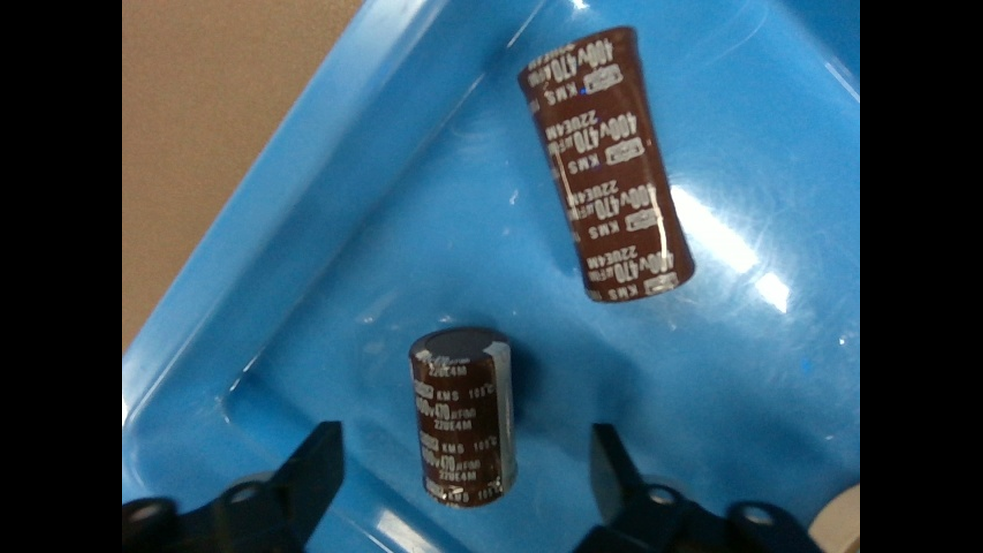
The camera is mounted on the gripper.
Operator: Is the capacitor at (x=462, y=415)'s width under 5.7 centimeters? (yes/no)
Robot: Yes
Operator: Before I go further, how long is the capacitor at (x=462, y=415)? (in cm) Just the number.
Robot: 5.2
